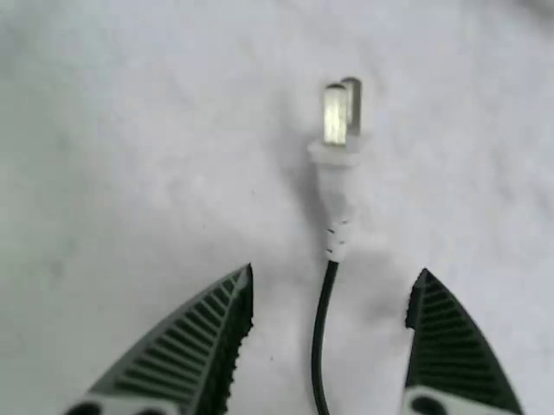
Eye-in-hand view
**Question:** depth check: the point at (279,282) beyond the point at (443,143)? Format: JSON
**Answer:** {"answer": true}

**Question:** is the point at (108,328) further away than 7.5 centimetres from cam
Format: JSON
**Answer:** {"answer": true}

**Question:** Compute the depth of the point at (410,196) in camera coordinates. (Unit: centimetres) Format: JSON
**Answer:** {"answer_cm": 13.0}

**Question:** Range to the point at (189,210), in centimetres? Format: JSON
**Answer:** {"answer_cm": 14.0}

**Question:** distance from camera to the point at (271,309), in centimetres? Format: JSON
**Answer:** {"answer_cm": 15.1}

